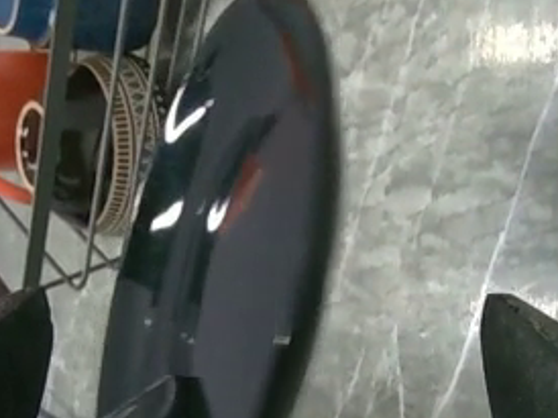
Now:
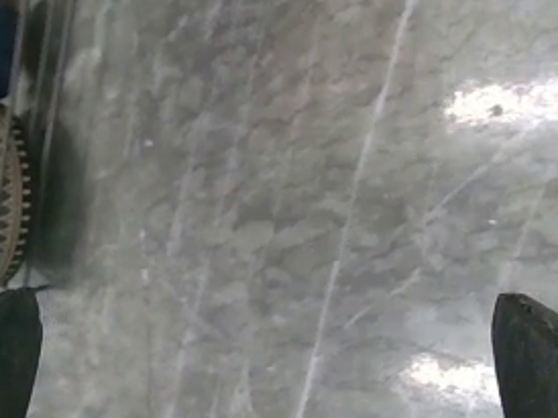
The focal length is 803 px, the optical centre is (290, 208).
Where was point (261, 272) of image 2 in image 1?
[416, 237]
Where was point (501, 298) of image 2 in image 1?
on the gripper
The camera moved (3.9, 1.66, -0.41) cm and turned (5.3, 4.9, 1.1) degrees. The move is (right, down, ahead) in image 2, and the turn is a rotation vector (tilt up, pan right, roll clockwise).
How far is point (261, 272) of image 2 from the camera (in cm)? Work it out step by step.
In image 1: (416, 237)
Lens distortion: small
With the camera's turn undone = (416, 237) rotated by (-5.3, -4.9, -1.1) degrees = (348, 309)
Disparity in x = 348 − 261 = 87 px
Pixels from centre = 348 − 290 = 58 px
Depth = (focal length × move right − pixels from centre × move ahead) / disparity = (803 × 3.9 − 58 × (-0.41)) / 87 = (3131.7 − (-23.78)) / 87 = 3155.48 / 87 = 36.3 cm
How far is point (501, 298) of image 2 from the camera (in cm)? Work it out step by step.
In image 1: it moves with the camera, so can't triangulate
Estimated depth ≈ 15.2 cm
